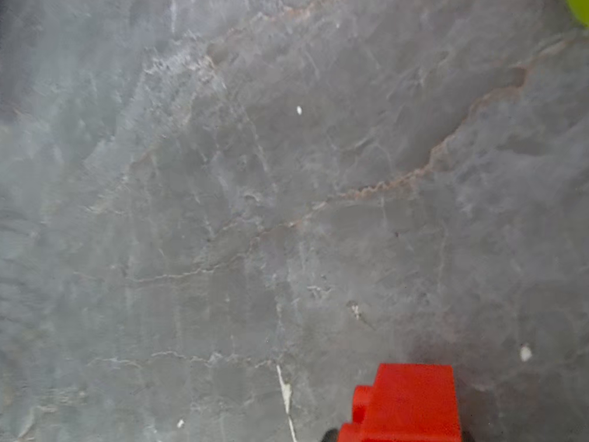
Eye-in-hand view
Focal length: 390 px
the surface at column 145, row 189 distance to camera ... 18.9 cm
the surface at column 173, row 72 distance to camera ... 17.8 cm
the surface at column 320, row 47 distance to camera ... 12.8 cm
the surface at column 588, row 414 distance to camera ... 7.5 cm
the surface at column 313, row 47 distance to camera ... 13.0 cm
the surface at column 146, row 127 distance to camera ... 19.0 cm
